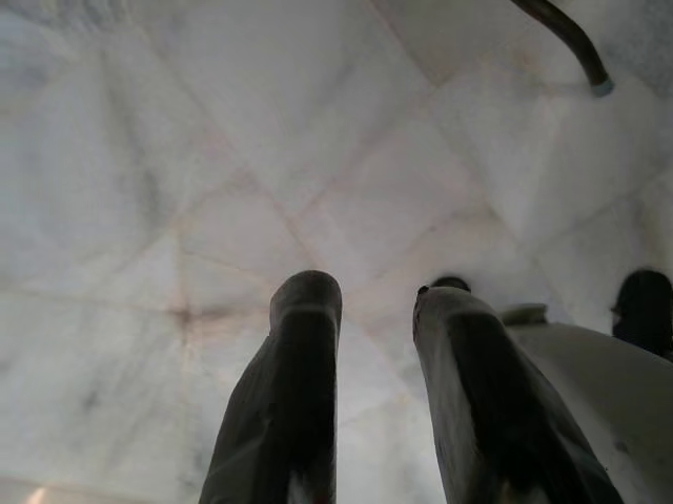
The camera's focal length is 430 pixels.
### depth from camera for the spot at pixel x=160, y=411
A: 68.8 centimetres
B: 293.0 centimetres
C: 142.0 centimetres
A

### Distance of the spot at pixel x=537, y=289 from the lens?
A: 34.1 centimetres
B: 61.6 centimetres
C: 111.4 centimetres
B

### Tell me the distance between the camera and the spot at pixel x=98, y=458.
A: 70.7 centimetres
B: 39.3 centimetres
A

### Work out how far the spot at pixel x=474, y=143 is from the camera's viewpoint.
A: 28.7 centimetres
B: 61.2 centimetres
B

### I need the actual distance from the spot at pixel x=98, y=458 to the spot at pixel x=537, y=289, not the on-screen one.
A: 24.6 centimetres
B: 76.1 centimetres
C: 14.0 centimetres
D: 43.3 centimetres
B

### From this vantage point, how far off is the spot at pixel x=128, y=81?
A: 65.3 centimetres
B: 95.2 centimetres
A

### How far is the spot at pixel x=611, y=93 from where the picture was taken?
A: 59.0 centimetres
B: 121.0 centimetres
A

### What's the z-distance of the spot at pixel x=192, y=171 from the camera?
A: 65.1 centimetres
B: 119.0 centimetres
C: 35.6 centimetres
A

